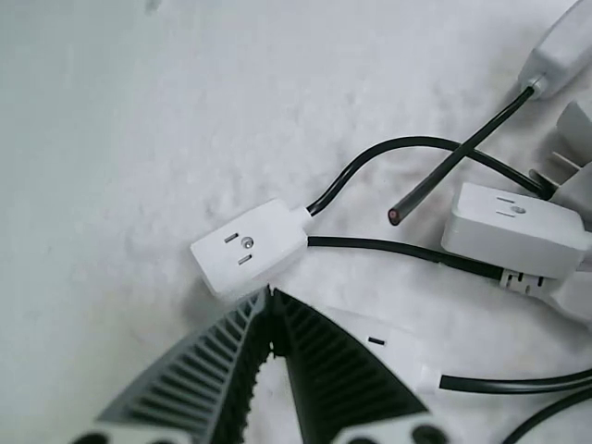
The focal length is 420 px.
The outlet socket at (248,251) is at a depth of 16.5 cm.
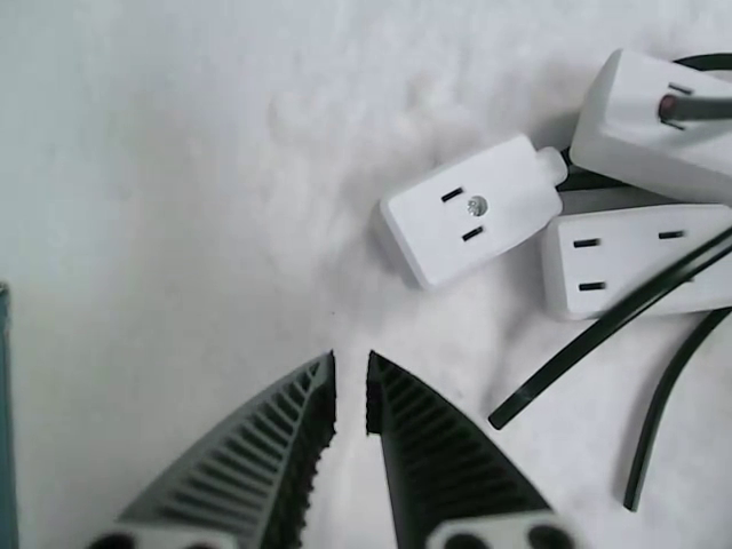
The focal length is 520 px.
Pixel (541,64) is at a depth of 14.6 cm.
